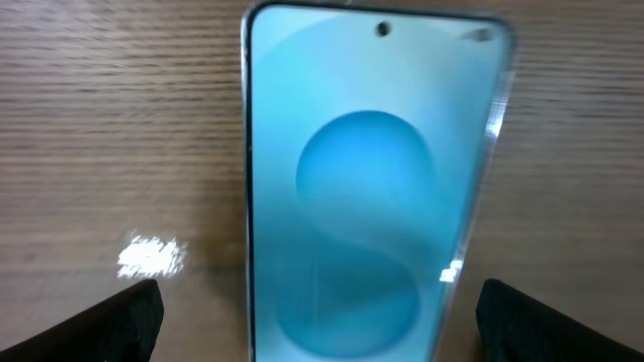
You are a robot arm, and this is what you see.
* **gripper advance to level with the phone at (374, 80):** 0.8 in
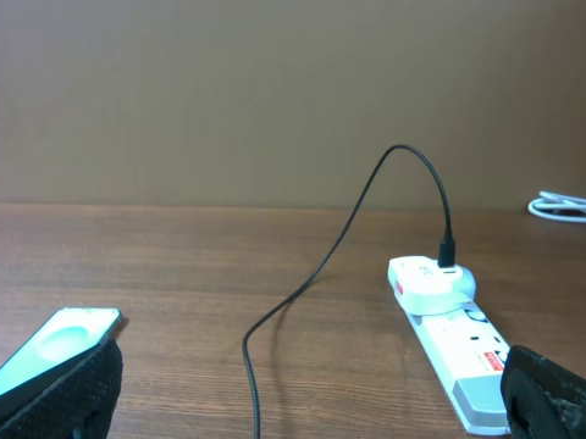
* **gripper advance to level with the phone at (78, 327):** 8.7 in
